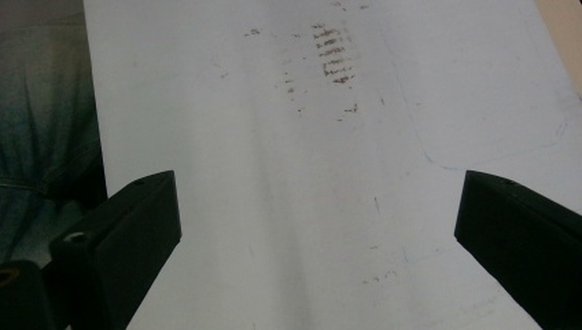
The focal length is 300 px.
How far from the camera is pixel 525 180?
31.0 centimetres

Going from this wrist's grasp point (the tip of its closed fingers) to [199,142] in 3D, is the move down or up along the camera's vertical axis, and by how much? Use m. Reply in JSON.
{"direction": "up", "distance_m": 0.028}

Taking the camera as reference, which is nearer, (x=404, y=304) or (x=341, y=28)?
(x=404, y=304)

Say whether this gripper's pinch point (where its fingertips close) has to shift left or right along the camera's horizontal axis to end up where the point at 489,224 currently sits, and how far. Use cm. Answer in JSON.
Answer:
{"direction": "right", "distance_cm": 4.7}

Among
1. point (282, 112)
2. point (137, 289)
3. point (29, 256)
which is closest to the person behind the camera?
point (137, 289)

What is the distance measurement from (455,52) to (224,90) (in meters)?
0.26

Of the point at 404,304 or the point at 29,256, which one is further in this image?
the point at 29,256

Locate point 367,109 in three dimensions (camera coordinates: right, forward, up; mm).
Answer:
(79, 308, 57)

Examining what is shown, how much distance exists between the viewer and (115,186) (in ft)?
0.88

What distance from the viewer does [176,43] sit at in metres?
0.30

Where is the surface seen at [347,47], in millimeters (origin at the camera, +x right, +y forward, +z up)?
(62, 321, 126)

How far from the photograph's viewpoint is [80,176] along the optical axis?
0.47 meters

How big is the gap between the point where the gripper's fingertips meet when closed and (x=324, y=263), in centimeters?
18.0

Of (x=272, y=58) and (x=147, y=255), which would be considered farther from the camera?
(x=272, y=58)

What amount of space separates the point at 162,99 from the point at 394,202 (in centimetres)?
24.6

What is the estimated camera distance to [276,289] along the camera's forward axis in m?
0.26

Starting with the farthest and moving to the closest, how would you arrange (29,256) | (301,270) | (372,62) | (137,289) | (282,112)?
1. (29,256)
2. (372,62)
3. (282,112)
4. (301,270)
5. (137,289)

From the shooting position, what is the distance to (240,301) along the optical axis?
25.8cm

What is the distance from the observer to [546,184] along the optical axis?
311mm

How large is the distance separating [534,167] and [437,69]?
146mm

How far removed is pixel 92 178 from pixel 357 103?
1.442ft

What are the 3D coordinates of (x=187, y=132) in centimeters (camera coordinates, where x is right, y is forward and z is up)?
(-9.8, 28.4, 3.0)

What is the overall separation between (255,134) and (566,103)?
35.0 centimetres

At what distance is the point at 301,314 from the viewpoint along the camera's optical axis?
260 mm

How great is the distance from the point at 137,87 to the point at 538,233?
315 mm

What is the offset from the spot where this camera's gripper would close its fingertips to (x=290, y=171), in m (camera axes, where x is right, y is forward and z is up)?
(-0.009, 0.174, 0.000)

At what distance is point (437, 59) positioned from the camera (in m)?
0.33
